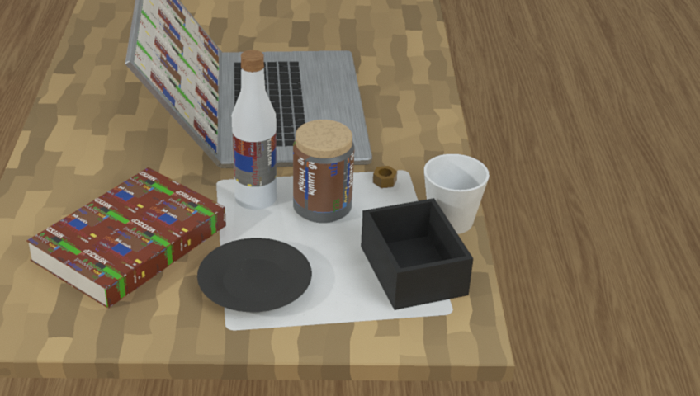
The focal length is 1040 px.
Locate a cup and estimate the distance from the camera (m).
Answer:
[456, 178], 1.471 m

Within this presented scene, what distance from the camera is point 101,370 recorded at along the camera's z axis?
1.24m

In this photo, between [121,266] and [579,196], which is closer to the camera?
[121,266]

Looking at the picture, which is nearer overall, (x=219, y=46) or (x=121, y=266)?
(x=121, y=266)

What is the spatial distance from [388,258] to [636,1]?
2.45 meters

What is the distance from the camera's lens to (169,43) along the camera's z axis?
5.278 feet

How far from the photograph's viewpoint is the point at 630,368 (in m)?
2.09

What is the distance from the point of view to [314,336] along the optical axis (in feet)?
4.18

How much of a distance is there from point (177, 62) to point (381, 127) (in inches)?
13.21

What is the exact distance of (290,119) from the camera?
1651 millimetres

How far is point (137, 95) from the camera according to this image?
1718 millimetres

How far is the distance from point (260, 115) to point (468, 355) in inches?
16.61

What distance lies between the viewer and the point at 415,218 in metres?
1.41

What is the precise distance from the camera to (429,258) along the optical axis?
4.585ft

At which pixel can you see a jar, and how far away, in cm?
(323, 171), 139.7 cm

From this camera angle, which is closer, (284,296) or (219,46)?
(284,296)

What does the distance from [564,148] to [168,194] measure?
5.005 ft

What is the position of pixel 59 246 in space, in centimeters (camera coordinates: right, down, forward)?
(-37.5, 6.2, 134.5)

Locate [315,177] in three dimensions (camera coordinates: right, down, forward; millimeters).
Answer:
(-46, -27, 1405)
